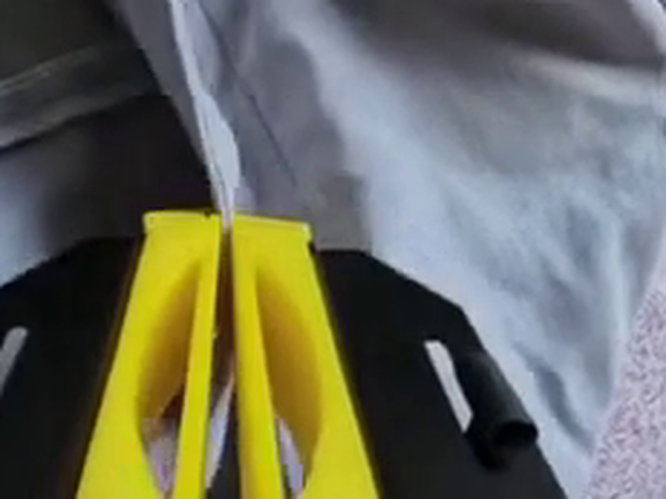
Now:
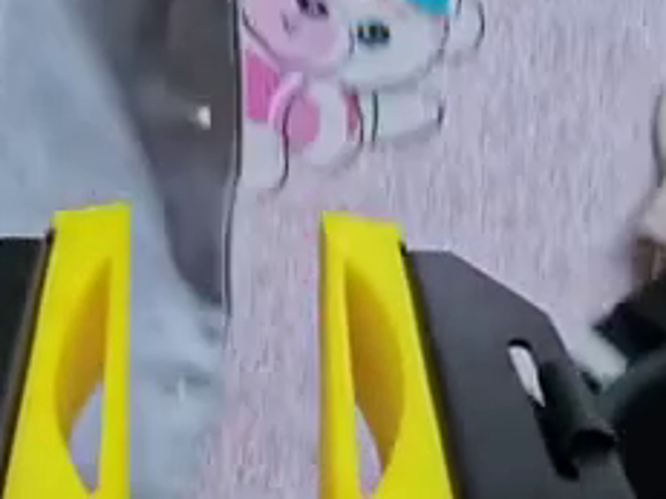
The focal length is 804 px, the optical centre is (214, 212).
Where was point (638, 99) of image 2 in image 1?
out of view
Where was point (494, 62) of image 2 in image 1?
out of view
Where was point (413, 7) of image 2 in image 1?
out of view
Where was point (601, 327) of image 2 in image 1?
out of view
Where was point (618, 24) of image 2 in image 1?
out of view
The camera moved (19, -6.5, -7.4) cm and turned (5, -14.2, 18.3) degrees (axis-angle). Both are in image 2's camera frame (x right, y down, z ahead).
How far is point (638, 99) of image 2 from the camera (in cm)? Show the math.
In image 1: out of view, so can't triangulate
Depth by eye ~ 30.8 cm
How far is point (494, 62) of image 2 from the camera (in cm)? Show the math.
In image 1: out of view, so can't triangulate
Depth by eye ~ 31.8 cm
